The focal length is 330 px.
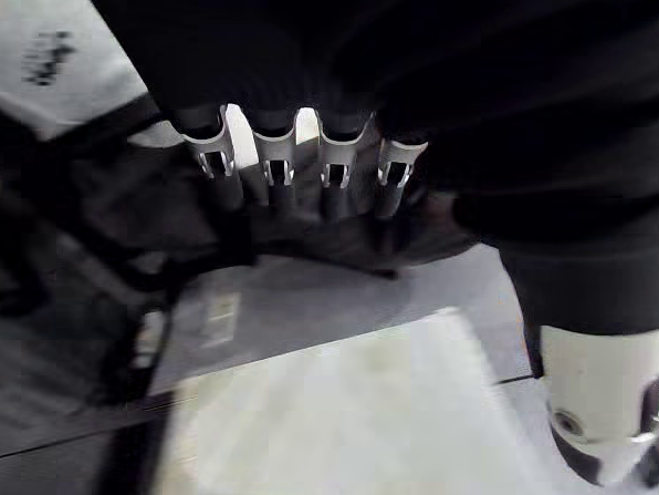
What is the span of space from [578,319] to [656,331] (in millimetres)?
16

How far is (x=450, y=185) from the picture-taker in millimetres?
69

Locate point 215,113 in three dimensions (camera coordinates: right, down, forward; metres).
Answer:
(-0.037, -0.044, 0.115)

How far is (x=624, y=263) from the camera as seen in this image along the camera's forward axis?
6.6cm

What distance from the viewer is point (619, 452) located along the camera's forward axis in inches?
4.08

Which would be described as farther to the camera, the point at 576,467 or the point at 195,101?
the point at 576,467

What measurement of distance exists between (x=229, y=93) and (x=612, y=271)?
0.091 m

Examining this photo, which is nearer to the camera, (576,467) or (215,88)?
(215,88)

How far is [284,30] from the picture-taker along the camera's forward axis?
58 mm

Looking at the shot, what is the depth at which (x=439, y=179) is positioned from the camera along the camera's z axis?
0.230 feet

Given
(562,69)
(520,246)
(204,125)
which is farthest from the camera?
(204,125)

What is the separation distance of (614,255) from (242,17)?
8.1cm

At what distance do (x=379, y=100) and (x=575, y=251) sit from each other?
0.049m

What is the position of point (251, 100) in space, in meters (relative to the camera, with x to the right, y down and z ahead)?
(-0.017, -0.032, 0.075)

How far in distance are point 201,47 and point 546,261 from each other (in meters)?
0.087

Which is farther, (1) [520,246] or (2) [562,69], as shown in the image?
(1) [520,246]

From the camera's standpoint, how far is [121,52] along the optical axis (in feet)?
1.076

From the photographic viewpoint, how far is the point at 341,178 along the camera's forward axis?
0.565 ft

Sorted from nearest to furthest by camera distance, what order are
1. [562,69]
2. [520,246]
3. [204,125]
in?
[562,69]
[520,246]
[204,125]

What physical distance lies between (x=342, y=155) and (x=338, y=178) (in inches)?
0.67

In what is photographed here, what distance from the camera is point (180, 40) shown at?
6.5 cm

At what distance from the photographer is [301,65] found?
0.063m

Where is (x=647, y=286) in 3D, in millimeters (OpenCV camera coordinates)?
(69, 8, 68)
